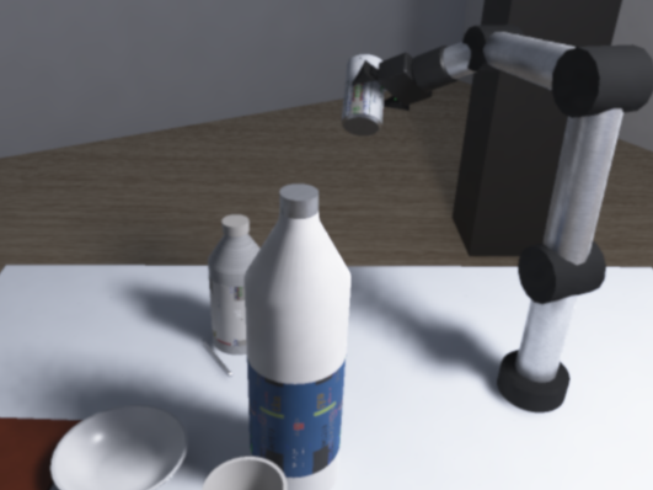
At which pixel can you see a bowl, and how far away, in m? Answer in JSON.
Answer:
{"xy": [119, 454], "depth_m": 0.669}

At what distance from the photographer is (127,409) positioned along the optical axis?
69.1cm

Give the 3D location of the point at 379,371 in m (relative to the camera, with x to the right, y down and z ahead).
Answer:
(0.066, 0.155, 0.789)

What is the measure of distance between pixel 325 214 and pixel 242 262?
2153 millimetres

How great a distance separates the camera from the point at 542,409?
723mm

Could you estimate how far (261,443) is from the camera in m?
0.594

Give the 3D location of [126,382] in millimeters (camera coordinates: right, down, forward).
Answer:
(-228, 158, 765)

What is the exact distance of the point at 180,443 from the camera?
659 mm

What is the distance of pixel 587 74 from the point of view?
0.551 m

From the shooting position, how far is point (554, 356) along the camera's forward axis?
2.318 ft

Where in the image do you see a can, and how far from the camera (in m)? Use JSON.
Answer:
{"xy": [362, 100], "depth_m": 1.023}

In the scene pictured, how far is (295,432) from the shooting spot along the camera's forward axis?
57.1cm

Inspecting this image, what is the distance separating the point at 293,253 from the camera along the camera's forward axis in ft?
1.646

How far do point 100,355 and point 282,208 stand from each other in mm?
418

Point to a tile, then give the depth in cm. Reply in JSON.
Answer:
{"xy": [6, 462], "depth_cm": 65.7}
